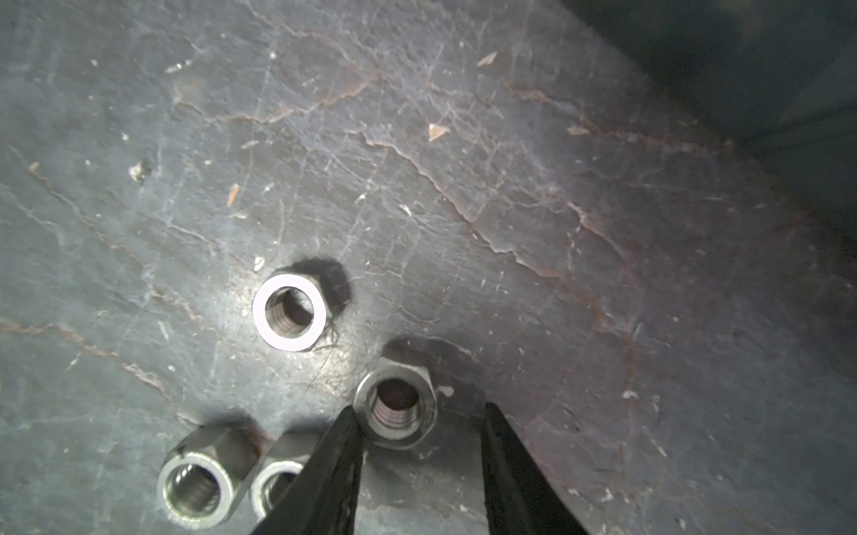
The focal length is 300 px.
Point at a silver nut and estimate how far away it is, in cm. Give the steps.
Position in the image: (394, 398)
Edges: (364, 377), (432, 427)
Size in pixels = √((432 − 364)² + (427 − 377)²) = 84 px
True size ≈ 2.5 cm
Distance = focal length × true size ÷ size in pixels = 300 × 2.5 ÷ 84 = 8.9 cm
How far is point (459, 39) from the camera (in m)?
0.088
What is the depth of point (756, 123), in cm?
7.5
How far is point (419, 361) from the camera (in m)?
0.096
